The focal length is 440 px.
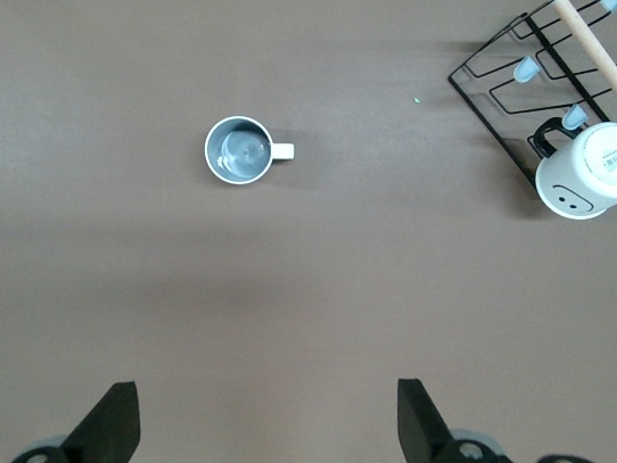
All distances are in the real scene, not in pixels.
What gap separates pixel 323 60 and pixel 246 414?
1.771 feet

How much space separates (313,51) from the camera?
0.61 metres

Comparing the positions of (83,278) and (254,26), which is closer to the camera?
(254,26)

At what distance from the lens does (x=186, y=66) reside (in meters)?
0.61

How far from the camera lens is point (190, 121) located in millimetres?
620

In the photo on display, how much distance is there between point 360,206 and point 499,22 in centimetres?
31.4

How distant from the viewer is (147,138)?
0.62 metres

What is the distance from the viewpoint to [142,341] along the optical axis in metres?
0.67

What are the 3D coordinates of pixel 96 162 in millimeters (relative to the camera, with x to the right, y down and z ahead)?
(-308, -101, 628)

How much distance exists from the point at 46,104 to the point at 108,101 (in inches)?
3.61

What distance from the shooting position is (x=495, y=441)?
2.253 ft

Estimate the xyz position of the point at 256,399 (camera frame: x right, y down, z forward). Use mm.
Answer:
(-80, 260, 678)

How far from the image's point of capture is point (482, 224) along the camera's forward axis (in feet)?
2.10

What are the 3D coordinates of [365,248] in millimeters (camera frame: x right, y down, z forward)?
(83, 25, 646)

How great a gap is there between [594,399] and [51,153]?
0.89m

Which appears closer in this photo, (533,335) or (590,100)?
(590,100)

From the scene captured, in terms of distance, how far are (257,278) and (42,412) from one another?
0.41 meters

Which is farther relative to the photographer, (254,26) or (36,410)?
(36,410)

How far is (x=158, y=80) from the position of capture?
0.61m

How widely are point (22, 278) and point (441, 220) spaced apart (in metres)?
0.63

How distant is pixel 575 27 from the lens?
445 millimetres
